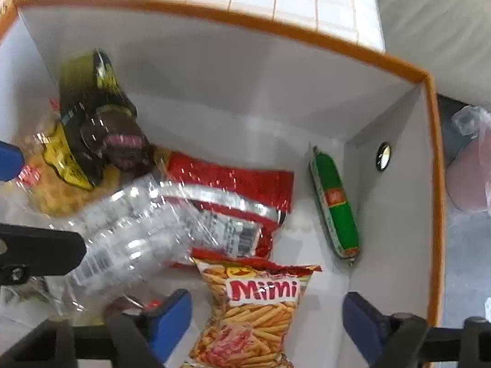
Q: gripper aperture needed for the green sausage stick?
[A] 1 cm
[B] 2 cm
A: [B]
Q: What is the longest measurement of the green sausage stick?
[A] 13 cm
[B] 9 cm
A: [B]
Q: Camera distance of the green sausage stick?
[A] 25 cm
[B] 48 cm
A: [A]
